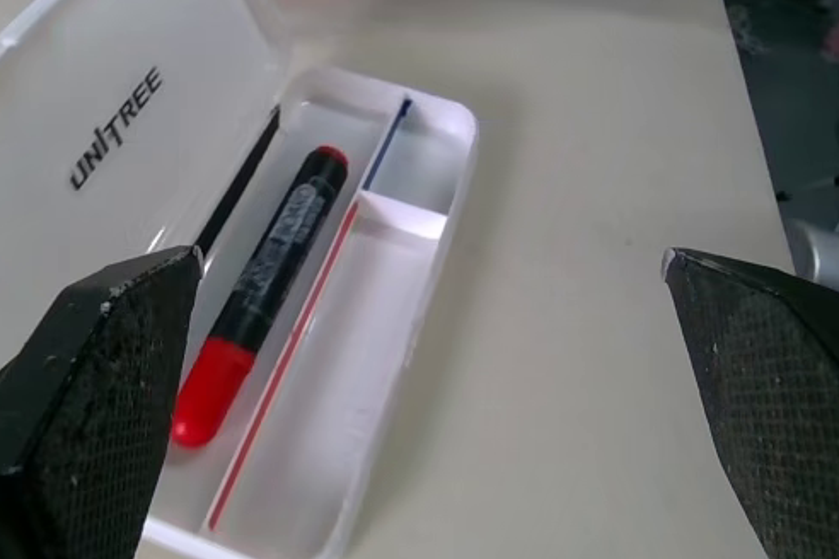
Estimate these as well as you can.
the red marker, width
1.7 cm
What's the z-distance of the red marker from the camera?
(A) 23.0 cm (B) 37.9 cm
(A) 23.0 cm
